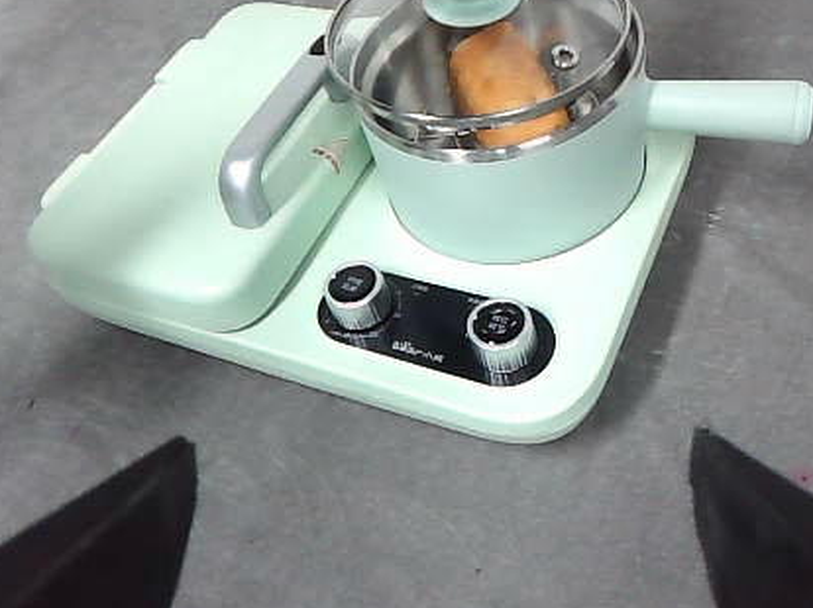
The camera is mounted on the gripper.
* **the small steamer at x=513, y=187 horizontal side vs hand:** Right
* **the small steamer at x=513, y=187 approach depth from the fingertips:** 0.31 m
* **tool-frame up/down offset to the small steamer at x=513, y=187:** 0.06 m down
